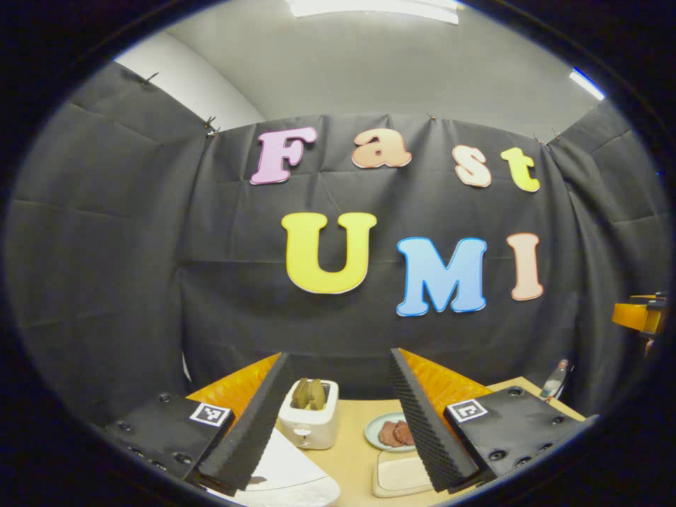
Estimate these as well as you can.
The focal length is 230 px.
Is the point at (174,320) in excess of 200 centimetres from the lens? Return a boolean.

false

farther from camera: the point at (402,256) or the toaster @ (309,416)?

the point at (402,256)

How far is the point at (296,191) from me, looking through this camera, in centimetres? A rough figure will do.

91 centimetres

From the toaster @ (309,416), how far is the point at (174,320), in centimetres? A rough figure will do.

76 centimetres

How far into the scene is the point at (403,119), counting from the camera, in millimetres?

896 millimetres

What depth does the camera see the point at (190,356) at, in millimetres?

790 millimetres

